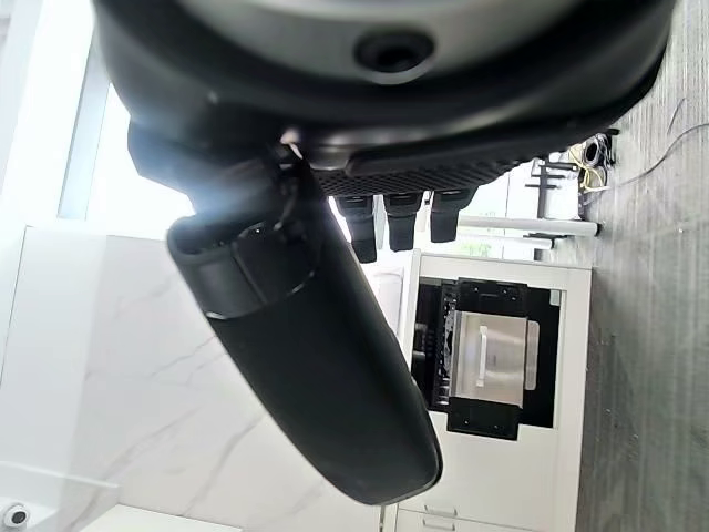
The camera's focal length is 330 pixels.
I need the actual distance from point (630, 203) to point (686, 237), not the on-screen one.
A. 50.8 centimetres
B. 29.8 centimetres
C. 17.4 centimetres
D. 10.2 centimetres
Answer: B
Is point (603, 370) less than 200 centimetres from the camera?
A. No
B. Yes
Answer: B
please estimate depth for point (671, 216)
A. 172.0 centimetres
B. 101.4 centimetres
Answer: B
Work out whether point (647, 233) or point (686, 237) is the more distant one.
A. point (647, 233)
B. point (686, 237)
Answer: A
Depth check: is point (377, 134) in front of point (630, 203) from the camera's point of view?
A. No
B. Yes
Answer: B
